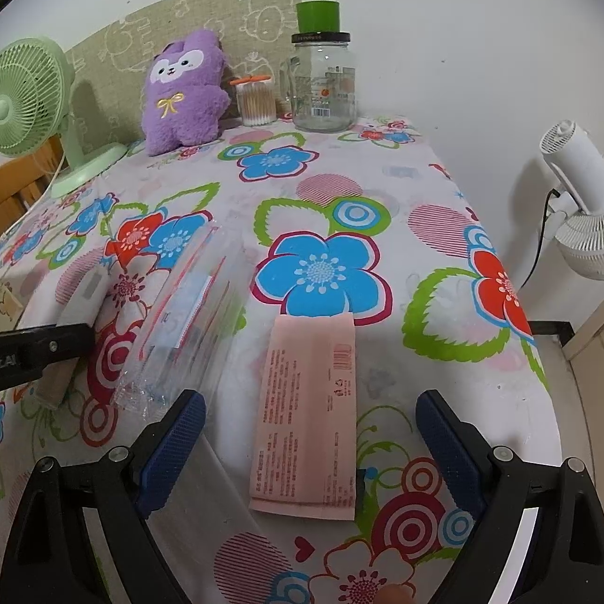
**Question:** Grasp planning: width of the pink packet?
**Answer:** 3.9 cm.

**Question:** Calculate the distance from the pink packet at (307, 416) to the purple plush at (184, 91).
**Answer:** 42.2 cm.

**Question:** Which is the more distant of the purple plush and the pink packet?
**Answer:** The purple plush.

